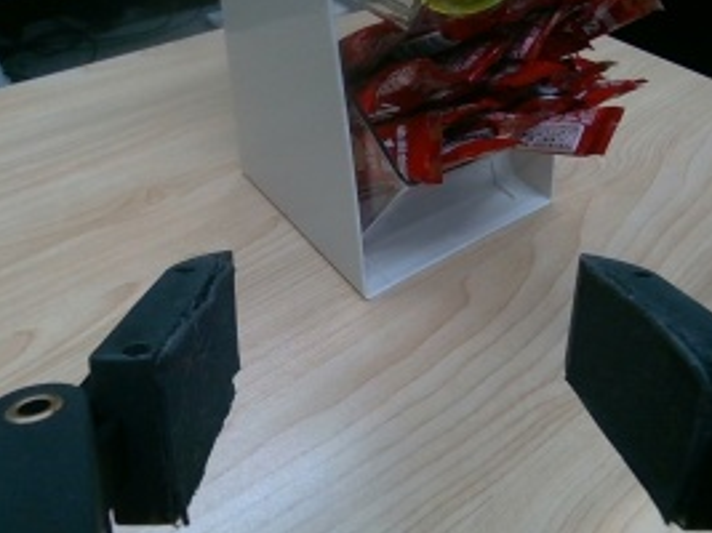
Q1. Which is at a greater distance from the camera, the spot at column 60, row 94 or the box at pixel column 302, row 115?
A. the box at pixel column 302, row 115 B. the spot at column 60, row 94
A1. B

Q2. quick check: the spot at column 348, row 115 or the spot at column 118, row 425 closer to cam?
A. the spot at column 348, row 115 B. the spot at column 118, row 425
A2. B

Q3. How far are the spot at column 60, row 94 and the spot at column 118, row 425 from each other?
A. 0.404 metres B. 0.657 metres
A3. A

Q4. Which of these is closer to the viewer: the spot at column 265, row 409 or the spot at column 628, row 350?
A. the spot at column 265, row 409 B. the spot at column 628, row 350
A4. B

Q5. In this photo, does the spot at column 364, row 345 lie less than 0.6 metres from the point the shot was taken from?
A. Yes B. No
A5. A

